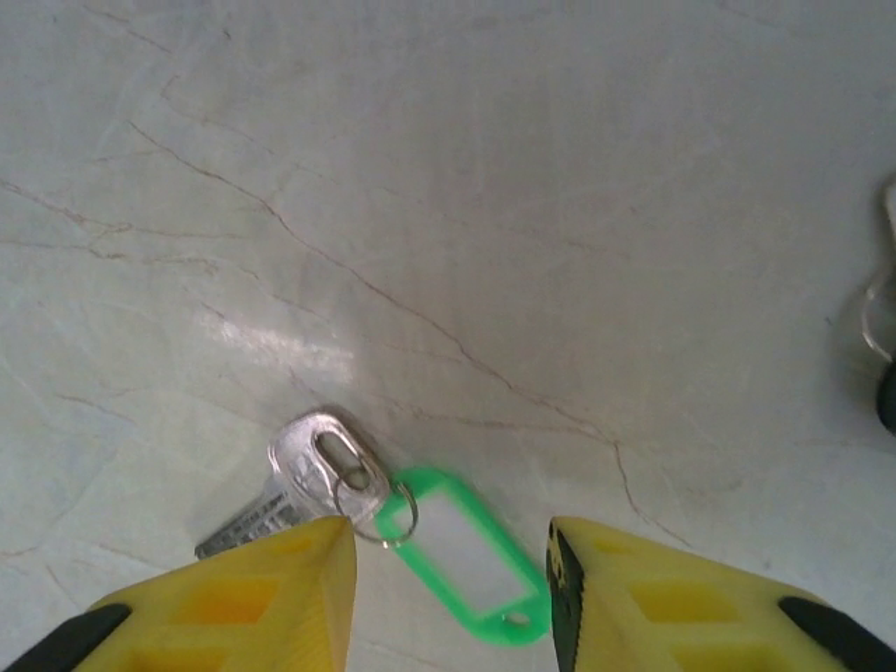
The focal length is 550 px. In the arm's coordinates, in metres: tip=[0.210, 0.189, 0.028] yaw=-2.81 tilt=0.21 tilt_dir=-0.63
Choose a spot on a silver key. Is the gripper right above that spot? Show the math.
Silver key: pixel (315, 469)
Where the gripper would land: (460, 488)
Error right in the image: about -0.030 m
Error up in the image: about 0.002 m
Image right, in the arm's axes = (cos(yaw), sin(yaw)) = (cos(-2.81), sin(-2.81)) = (-0.946, -0.326)
Image up, in the arm's axes = (-sin(yaw), cos(yaw)) = (0.326, -0.946)
Move = error right * image right + error up * image up = -0.030 * (-0.946, -0.326) + 0.002 * (0.326, -0.946) = (0.029, 0.008) m
Target = tip + move = (0.210, 0.189) + (0.029, 0.008) = (0.239, 0.197) m
Length of the move = sqrt(0.029^2 + 0.008^2) = 0.030 m
Lined up (within 0.02 m)? 0.030 >= 0.02, so no
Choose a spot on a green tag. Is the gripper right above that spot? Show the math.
Green tag: pixel (462, 553)
Where the gripper would land: (460, 488)
Error right in the image: about 0.000 m
Error up in the image: about -0.016 m
Image right, in the arm's axes = (cos(yaw), sin(yaw)) = (cos(-2.81), sin(-2.81)) = (-0.946, -0.326)
Image up, in the arm's axes = (-sin(yaw), cos(yaw)) = (0.326, -0.946)
Move = error right * image right + error up * image up = 0.000 * (-0.946, -0.326) + (-0.016) * (0.326, -0.946) = (-0.005, 0.015) m
Target = tip + move = (0.210, 0.189) + (-0.005, 0.015) = (0.205, 0.204) m
Length of the move = sqrt((-0.005)^2 + 0.015^2) = 0.016 m
Lined up (within 0.02 m)? 0.016 < 0.02, so yes
